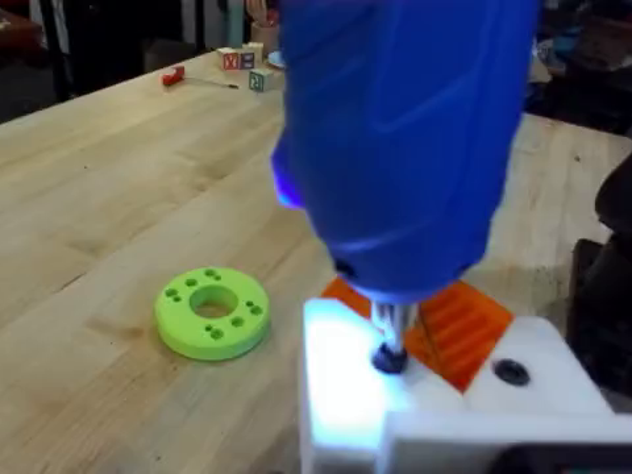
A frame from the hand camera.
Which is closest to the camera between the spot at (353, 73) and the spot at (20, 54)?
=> The spot at (353, 73) is nearer the lens.
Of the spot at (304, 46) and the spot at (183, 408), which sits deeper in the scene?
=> The spot at (183, 408) sits farther back.
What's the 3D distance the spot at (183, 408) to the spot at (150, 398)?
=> Approximately 2.4 cm.
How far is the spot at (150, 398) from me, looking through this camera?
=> Roughly 31.7 cm from the viewpoint.
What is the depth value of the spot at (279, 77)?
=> 89.4 cm from the camera.
